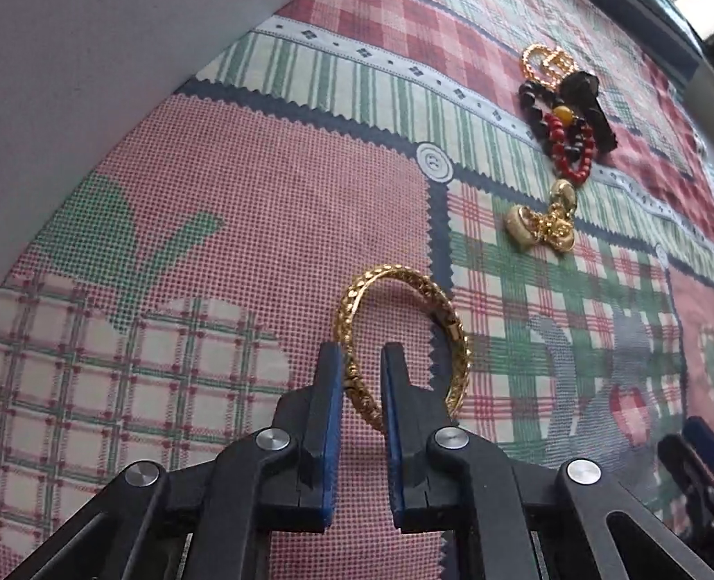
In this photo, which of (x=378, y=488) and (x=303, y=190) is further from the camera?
(x=303, y=190)

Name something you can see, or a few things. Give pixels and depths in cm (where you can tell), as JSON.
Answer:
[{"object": "red bead bracelet", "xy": [570, 148]}, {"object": "white box", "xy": [38, 16], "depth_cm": 5.6}, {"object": "gold chain bangle", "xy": [450, 325]}, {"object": "dark pendant", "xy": [596, 108], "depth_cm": 28.6}]

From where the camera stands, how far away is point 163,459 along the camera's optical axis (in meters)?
0.11

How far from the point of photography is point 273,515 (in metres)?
0.07

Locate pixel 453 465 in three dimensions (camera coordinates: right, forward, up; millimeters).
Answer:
(19, 78, -35)

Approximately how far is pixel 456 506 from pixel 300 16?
241 mm

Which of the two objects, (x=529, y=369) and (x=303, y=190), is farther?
(x=529, y=369)

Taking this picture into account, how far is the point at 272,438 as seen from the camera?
0.08 m

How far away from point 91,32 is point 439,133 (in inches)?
7.19

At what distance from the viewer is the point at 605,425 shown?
205mm

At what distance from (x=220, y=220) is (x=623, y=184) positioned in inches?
12.86

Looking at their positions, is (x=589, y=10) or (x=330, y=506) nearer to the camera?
(x=330, y=506)

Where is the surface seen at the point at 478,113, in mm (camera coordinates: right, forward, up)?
(77, 245, 110)

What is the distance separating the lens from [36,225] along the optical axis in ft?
0.37

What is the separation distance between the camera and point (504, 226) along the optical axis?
220 mm

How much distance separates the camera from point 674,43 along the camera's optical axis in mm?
568

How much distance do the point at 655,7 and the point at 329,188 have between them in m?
0.81

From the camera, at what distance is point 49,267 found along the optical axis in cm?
11.5
